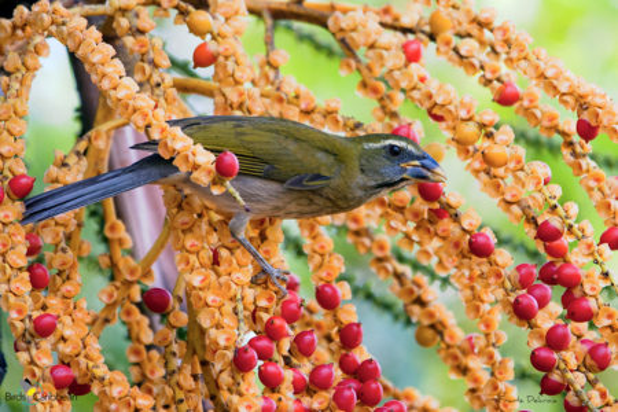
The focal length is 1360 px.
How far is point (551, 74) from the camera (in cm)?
64.7
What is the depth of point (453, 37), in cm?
68.6
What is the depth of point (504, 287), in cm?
61.8
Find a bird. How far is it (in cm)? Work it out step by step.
Position in the image: (265, 173)
Edges: (26, 202), (438, 165)
Size in pixels = √((438 − 26)² + (202 − 165)²) = 414 px
Actual size ≈ 21.0 cm
Distance from the camera = focal length × actual size ÷ size in pixels = 1360 × 21.0 ÷ 414 = 69.0 cm
